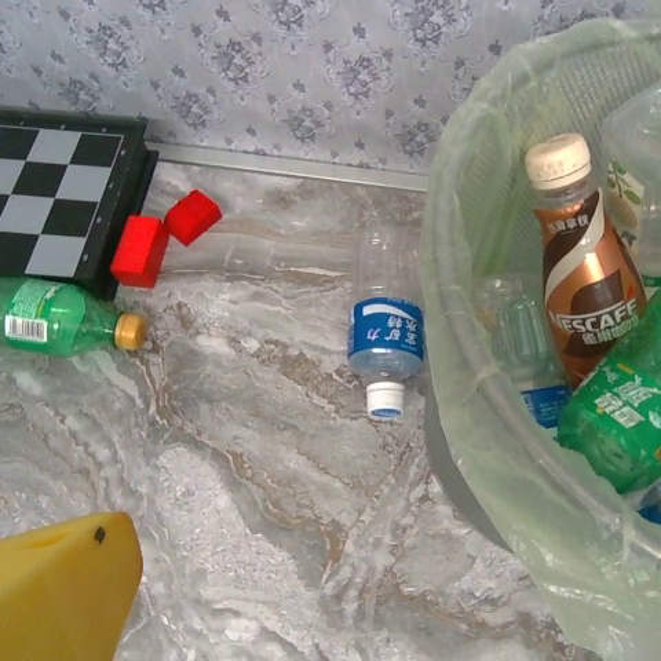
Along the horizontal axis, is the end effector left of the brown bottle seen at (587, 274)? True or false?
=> true
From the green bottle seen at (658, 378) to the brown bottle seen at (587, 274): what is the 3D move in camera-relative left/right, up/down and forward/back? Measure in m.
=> left: 0.023 m, up: 0.054 m, forward: 0.035 m
